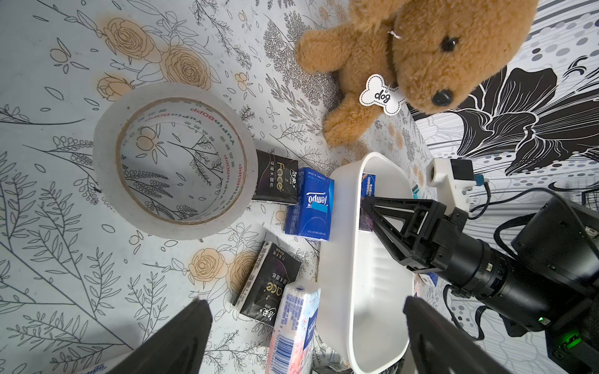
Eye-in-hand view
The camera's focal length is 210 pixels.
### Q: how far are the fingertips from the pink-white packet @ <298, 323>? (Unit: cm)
11.5 centimeters.

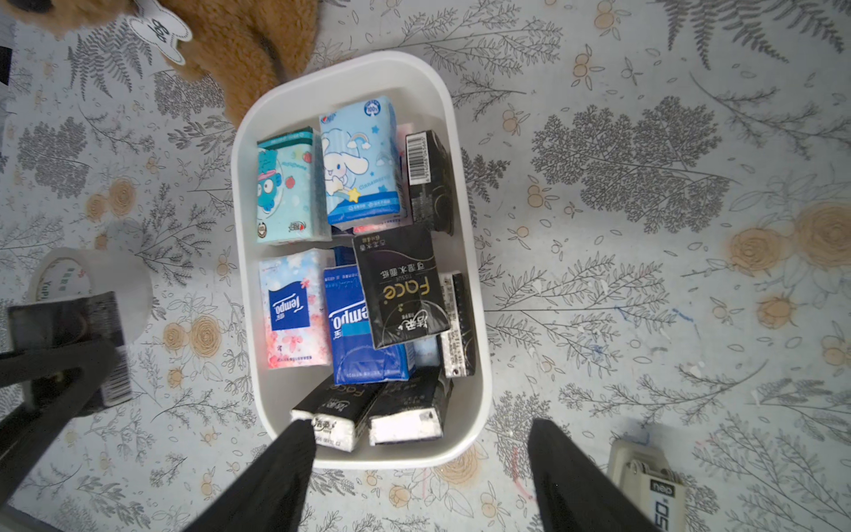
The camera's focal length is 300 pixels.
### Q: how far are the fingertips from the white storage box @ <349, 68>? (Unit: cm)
20.4 centimeters.

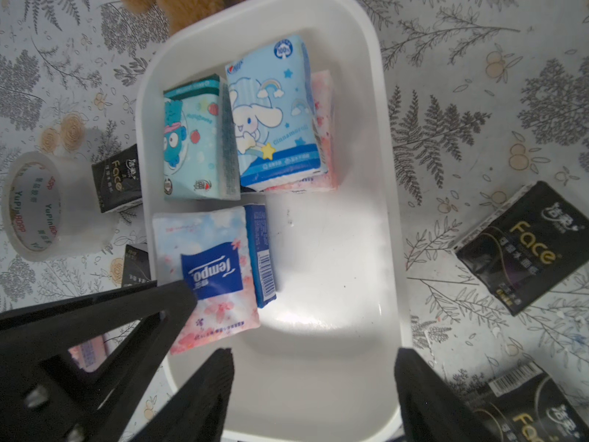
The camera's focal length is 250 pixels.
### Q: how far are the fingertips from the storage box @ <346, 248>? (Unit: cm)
10.6 centimeters.

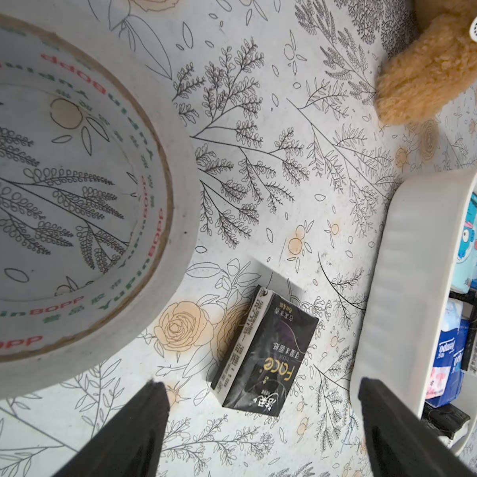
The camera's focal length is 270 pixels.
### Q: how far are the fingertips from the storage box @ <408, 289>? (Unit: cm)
16.7 centimeters.

